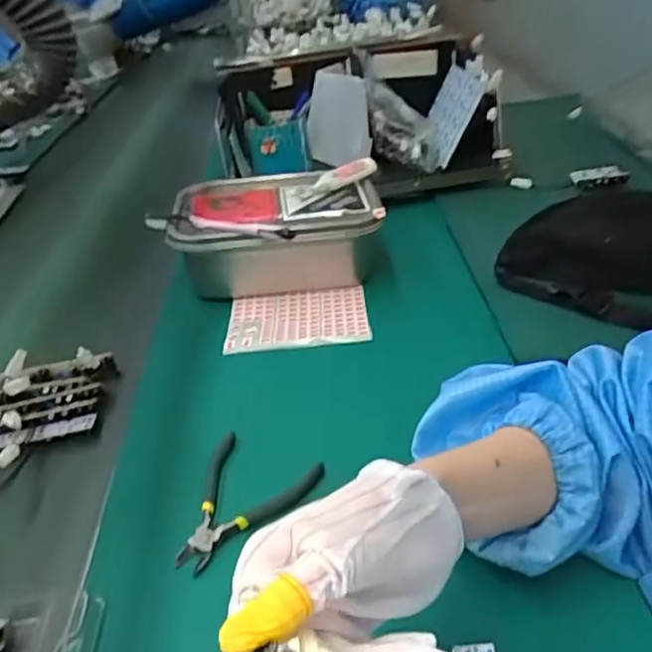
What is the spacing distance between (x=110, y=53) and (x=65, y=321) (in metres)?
1.290

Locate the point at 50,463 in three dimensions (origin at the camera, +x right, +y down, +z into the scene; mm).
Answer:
(-241, 120, 527)

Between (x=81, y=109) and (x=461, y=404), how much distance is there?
141.9 cm

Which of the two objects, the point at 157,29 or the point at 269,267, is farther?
the point at 157,29

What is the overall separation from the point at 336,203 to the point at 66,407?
363mm

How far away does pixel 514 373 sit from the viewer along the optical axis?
1.357 ft

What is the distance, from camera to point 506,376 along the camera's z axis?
415mm

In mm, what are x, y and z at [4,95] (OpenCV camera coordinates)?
(-490, -351, 917)

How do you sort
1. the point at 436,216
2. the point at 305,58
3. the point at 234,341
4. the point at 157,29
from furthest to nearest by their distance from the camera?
the point at 157,29 > the point at 305,58 > the point at 436,216 > the point at 234,341

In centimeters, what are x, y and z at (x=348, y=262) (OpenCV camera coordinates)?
(2.6, -7.3, 69.4)

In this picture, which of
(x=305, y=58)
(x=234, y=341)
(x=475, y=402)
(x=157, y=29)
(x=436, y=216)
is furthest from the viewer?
(x=157, y=29)

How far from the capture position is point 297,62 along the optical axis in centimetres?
95.9

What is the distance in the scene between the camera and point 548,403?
1.274 ft

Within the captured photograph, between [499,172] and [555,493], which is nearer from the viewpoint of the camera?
[555,493]

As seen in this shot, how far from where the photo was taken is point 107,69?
1.909 metres

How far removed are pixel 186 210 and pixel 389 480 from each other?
1.770 ft

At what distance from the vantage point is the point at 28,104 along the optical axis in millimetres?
943

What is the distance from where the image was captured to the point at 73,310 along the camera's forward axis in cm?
84.9

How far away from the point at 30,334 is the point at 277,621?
28.69 inches

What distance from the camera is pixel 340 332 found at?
625 millimetres

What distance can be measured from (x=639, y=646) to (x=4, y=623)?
1.291ft

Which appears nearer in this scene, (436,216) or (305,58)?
(436,216)

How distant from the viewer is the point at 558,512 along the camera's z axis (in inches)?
14.44
